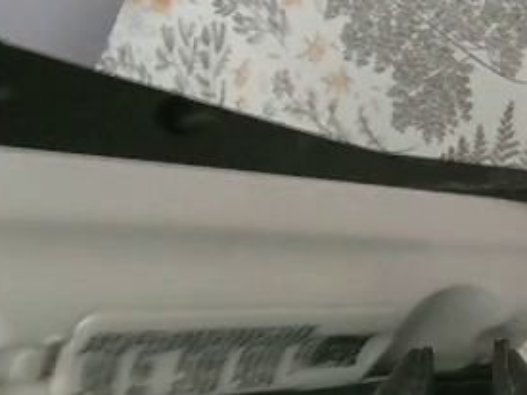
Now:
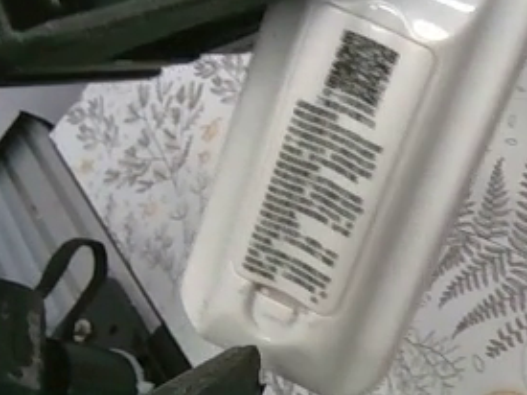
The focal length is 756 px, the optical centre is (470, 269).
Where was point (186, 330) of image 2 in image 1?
hidden
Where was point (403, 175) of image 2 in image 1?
moved
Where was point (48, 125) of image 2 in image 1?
hidden
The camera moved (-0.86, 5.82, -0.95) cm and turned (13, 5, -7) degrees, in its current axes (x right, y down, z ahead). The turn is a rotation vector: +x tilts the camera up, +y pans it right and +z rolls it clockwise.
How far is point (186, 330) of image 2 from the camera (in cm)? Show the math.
In image 1: hidden, so can't triangulate
Depth ≈ 46.3 cm
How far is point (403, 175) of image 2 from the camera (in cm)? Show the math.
In image 1: it moved, so can't triangulate
Depth ≈ 13.5 cm
